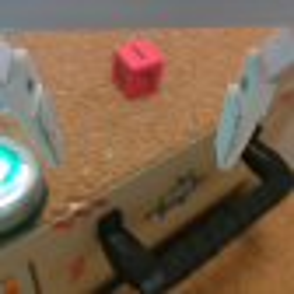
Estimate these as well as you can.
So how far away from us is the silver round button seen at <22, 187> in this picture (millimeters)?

229 mm

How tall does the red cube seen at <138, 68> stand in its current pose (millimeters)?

35 mm

